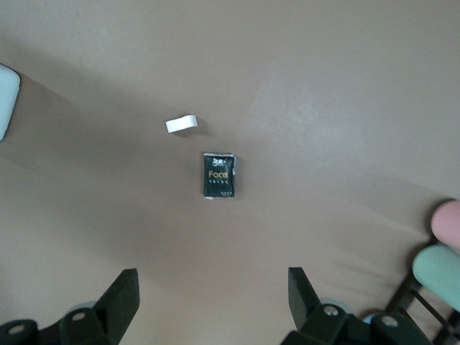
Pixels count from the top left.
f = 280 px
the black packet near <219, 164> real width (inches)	2
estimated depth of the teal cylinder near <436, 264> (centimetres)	43
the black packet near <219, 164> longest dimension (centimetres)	7
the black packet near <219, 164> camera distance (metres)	0.46
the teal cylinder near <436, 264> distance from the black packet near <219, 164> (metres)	0.38
